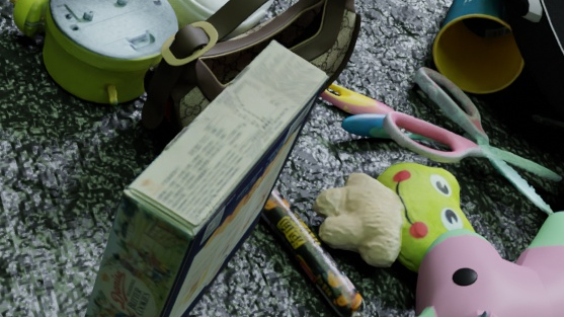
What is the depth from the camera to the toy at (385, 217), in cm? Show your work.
Opposite edges: (318, 231), (474, 231)
True span across the line of sight ≈ 10.8 cm
Apparent span = 474 - 318 = 156 px
Focal length ≈ 930 px
Depth = focal length × true span / apparent span = 930 × 10.8 / 156 = 64.4 cm
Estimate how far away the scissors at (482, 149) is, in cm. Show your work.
Opposite edges: (414, 78), (560, 180)
True span across the line of sight ≈ 14.1 cm
Apparent span = √((560 - 414)² + (180 - 78)²) = 178 px
Depth = focal length × true span / apparent span = 930 × 14.1 / 178 = 73.7 cm
